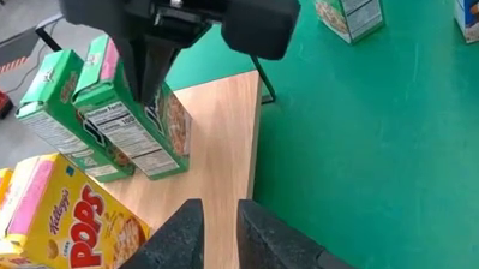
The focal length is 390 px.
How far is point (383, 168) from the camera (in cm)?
32.1
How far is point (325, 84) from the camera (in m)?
0.403
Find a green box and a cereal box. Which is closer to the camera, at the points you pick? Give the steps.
Green box: at (148, 130), depth ≈ 32.6 cm
Cereal box: at (65, 234), depth ≈ 26.1 cm
Compare the depths: 26.1 < 32.6
Answer: cereal box
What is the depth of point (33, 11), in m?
3.904
